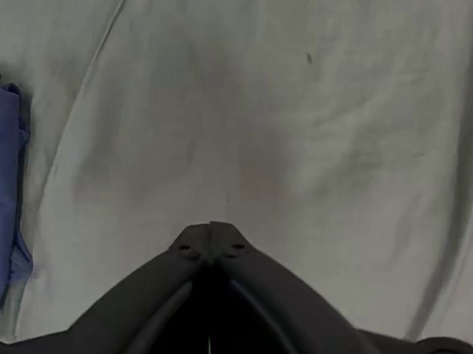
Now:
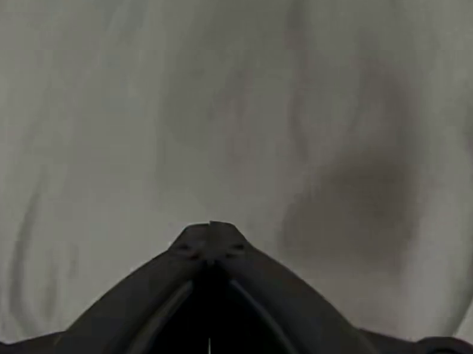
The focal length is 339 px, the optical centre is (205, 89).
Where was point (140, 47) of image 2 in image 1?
out of view
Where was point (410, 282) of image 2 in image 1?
[35, 159]
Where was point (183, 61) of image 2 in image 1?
out of view
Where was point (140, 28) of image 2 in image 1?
out of view
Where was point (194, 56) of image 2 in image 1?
out of view
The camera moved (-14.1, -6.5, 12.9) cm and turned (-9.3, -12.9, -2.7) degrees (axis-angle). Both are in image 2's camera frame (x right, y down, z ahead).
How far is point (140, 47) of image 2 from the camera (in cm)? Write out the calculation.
Same point in image 1: out of view, so can't triangulate
Depth ≈ 19.0 cm
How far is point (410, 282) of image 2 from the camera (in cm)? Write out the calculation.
Same point in image 1: (35, 159)
Lens distortion: too large to triangulate
Depth ≈ 9.8 cm
